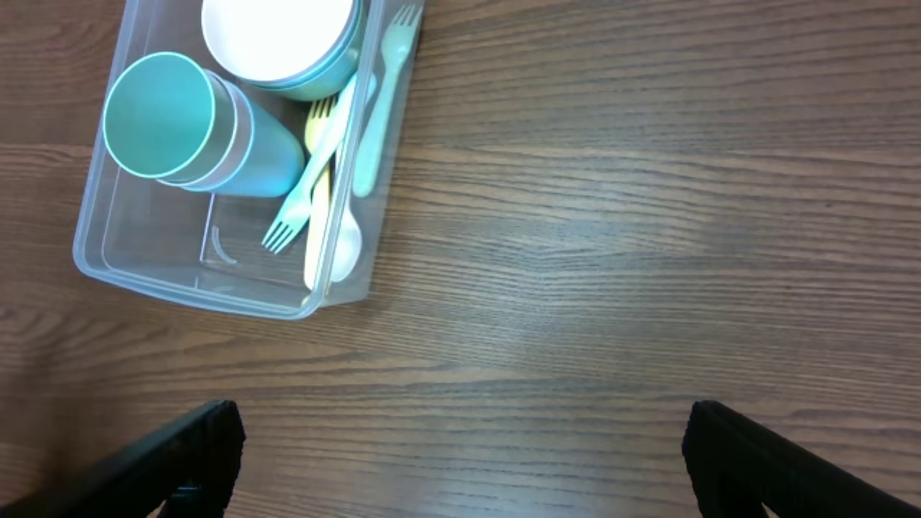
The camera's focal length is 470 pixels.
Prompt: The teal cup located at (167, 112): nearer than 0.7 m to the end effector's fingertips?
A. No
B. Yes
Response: B.

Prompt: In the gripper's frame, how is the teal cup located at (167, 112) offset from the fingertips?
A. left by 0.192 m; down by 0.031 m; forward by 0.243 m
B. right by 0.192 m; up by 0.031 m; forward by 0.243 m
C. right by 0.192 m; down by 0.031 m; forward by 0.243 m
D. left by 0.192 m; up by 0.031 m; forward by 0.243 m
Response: D.

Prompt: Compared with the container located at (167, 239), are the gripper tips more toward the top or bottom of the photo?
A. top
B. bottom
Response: B.

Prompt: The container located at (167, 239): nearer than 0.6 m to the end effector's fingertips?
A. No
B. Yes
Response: B.

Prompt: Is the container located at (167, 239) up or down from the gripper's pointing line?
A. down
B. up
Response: A.

